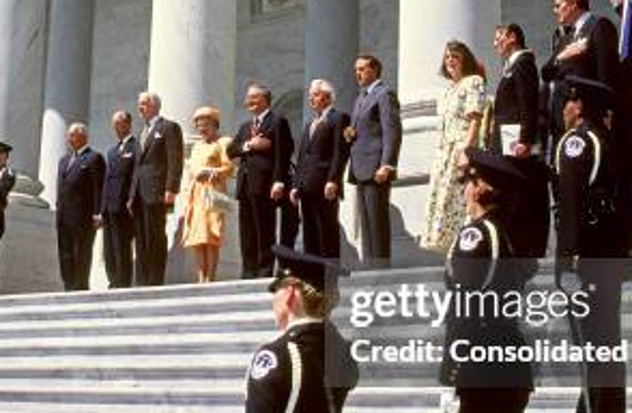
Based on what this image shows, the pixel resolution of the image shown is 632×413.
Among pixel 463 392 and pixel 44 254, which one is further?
pixel 44 254

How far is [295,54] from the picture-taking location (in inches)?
1020

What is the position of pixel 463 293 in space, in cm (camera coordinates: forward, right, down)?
(539, 62, 37)

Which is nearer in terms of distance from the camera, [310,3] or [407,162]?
[407,162]

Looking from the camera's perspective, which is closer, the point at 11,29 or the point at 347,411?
the point at 347,411

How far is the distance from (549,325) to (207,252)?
19.2ft

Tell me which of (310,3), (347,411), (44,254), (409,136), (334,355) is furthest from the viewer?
(310,3)

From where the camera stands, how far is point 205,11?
14.5m

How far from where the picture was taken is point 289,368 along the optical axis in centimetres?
463

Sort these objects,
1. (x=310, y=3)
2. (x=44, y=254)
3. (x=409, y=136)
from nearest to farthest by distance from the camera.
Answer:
1. (x=409, y=136)
2. (x=44, y=254)
3. (x=310, y=3)

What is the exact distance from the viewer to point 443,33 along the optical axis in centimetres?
1244

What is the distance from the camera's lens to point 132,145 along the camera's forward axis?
13.6 m

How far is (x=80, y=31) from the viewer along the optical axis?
993 inches

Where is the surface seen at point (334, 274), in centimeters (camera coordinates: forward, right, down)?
(491, 7, 26)

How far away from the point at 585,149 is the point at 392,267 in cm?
489

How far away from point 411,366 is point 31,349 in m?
4.09

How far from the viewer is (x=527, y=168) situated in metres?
7.37

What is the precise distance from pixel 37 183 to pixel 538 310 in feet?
32.2

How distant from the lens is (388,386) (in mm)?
8503

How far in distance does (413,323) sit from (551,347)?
153cm

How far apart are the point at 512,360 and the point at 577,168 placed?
2.06 metres

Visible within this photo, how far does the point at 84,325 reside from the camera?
37.5ft

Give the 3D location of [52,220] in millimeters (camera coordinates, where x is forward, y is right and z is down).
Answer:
(16389, -3501, 189)
